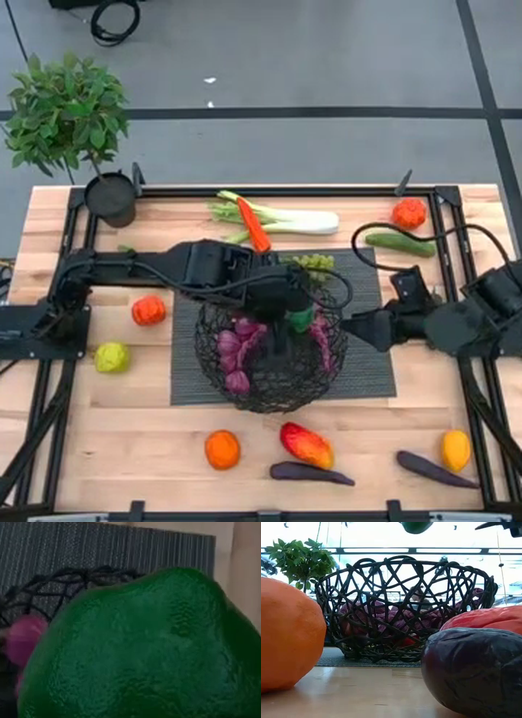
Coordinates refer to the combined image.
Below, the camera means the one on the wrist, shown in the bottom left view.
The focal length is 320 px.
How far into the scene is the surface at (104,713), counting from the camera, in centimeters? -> approximately 6 cm
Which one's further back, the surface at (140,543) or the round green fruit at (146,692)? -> the surface at (140,543)
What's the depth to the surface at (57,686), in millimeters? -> approximately 64 mm
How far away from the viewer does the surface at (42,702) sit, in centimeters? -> approximately 7 cm
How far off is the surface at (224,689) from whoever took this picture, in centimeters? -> approximately 6 cm
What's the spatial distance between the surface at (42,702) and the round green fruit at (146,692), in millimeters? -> approximately 23 mm
